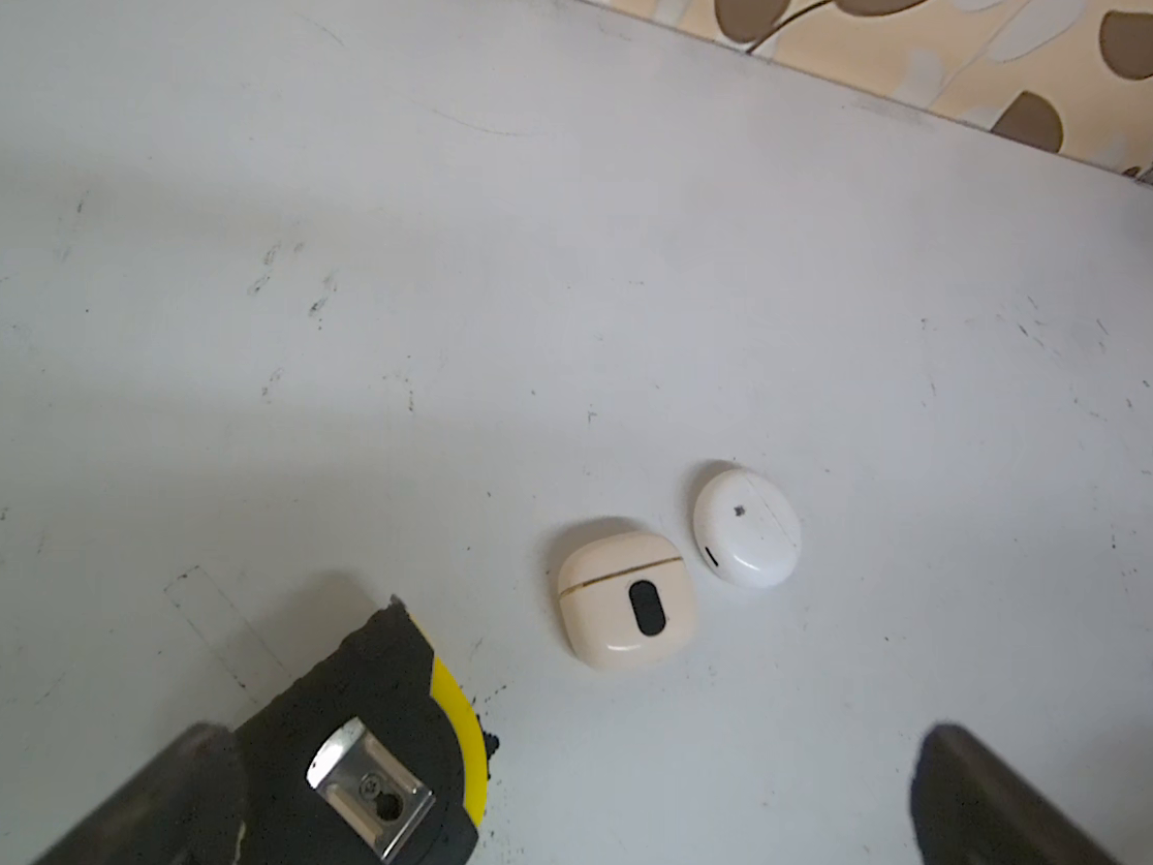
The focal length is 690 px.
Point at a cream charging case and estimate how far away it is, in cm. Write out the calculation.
Location: (626, 581)
Edges: (563, 618), (692, 583)
Apparent span = √((692 − 563)² + (618 − 583)²) = 134 px
Physical span ≈ 5.2 cm
Distance from the camera = focal length × physical span ÷ apparent span = 690 × 5.2 ÷ 134 = 26.8 cm
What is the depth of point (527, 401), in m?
0.310
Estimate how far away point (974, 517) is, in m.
0.377
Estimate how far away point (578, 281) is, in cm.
35.7
